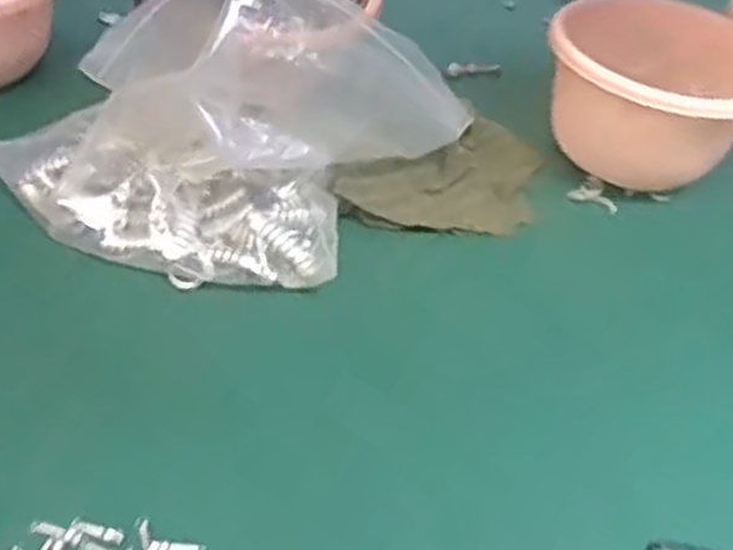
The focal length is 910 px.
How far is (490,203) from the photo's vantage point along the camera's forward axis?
61.4 cm

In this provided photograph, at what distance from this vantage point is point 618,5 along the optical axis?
2.111 feet

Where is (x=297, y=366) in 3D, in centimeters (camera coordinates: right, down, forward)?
(-4.3, 5.4, 53.5)

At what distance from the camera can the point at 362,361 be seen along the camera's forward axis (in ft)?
1.76

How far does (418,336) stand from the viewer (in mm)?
542

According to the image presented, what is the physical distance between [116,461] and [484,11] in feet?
1.72

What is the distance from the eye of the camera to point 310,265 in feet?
1.79

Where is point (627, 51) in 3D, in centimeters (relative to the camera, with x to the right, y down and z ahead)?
(17.6, -15.4, 65.8)

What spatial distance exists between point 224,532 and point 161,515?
0.118 feet

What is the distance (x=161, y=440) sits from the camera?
0.51m

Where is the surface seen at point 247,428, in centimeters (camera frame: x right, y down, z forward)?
(-7.1, 8.9, 52.5)

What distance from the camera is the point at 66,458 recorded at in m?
0.49

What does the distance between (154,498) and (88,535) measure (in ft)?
0.29

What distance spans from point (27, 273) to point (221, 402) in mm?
144

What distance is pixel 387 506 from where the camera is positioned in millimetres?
517

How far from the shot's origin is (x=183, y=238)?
539 mm
